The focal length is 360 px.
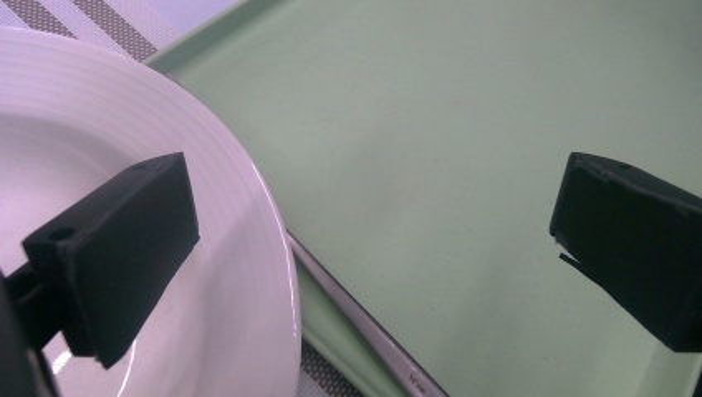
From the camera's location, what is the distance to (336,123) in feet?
0.570

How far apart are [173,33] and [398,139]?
12.7 centimetres

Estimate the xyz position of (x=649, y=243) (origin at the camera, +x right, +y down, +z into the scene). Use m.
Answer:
(0.055, 0.008, 0.065)

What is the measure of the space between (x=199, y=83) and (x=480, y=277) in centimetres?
15.8

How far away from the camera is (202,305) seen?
0.117 meters

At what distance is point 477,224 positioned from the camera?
0.168 meters

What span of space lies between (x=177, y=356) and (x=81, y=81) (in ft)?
0.341

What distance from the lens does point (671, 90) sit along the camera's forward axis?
22.6 cm

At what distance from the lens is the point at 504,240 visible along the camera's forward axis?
16.7 centimetres

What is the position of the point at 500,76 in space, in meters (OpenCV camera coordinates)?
(0.084, -0.069, 0.202)

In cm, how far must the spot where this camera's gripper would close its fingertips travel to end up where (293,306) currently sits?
4.5

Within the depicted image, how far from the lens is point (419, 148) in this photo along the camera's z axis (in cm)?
17.6

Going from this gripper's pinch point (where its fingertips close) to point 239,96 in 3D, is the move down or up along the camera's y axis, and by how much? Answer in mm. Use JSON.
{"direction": "up", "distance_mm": 44}

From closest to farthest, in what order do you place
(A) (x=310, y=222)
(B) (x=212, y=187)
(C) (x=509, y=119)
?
(B) (x=212, y=187)
(A) (x=310, y=222)
(C) (x=509, y=119)

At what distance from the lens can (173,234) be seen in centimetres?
7.7

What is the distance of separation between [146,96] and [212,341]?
0.090 meters

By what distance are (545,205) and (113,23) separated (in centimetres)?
23.3

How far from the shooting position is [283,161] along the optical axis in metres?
0.163

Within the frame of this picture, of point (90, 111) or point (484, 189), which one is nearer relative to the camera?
point (90, 111)

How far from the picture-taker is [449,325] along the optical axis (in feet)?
0.493

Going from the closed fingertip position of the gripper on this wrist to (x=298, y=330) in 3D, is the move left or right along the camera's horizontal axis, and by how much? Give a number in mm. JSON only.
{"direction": "left", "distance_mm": 21}

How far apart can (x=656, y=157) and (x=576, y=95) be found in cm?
5.6

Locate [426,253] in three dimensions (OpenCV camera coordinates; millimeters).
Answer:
(33, 24, 159)

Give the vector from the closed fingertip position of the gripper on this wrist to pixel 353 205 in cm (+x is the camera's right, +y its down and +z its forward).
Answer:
(-0.4, 0.8, 5.3)

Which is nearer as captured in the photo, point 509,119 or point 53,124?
point 53,124

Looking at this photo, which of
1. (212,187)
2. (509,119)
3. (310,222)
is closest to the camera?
(212,187)

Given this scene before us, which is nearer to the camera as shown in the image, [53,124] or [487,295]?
[53,124]
